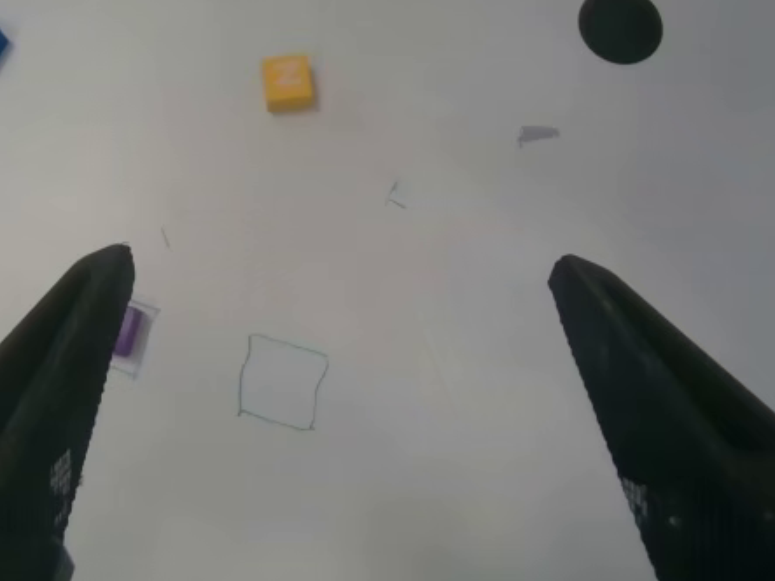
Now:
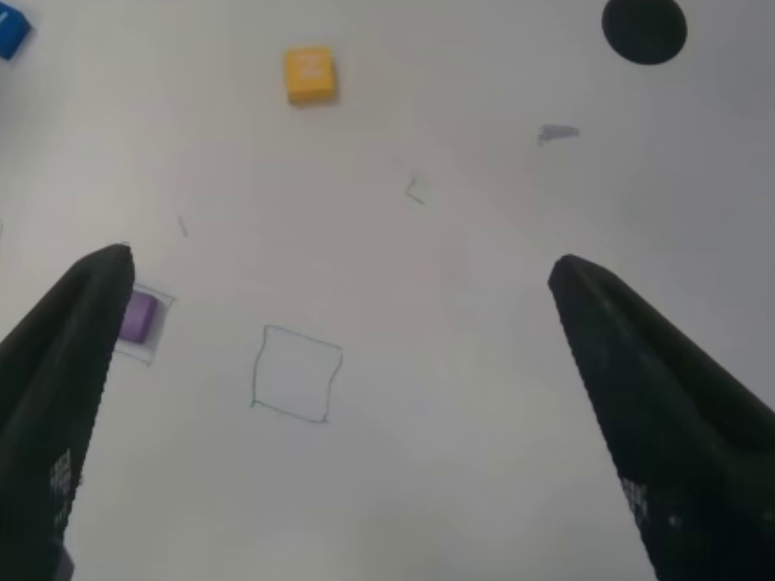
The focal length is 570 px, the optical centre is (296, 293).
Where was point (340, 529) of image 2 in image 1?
[330, 536]
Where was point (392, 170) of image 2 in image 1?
[374, 176]
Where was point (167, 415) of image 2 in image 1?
[154, 427]
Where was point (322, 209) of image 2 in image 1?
[305, 216]
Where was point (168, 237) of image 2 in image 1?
[151, 248]
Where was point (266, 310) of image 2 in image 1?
[251, 319]
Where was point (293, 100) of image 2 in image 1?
[272, 109]
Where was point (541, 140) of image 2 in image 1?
[521, 142]
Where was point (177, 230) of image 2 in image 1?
[160, 241]
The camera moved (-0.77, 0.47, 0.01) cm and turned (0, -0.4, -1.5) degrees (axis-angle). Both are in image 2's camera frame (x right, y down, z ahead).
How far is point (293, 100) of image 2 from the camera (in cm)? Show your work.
In image 1: (272, 109)
Lens distortion: small
With the camera's turn undone = (272, 109) rotated by (0, 0.4, 1.5) degrees = (281, 109)
Disparity in x = 281 - 293 = -12 px
Pixels from centre = 281 - 296 = -15 px
Depth = (focal length * move right - pixels from centre * move ahead) / disparity = (570 * (-0.77) - (-15) * 0.01) / (-12) = (-438.9 - (-0.15)) / (-12) = -438.75 / (-12) = 36.6 cm
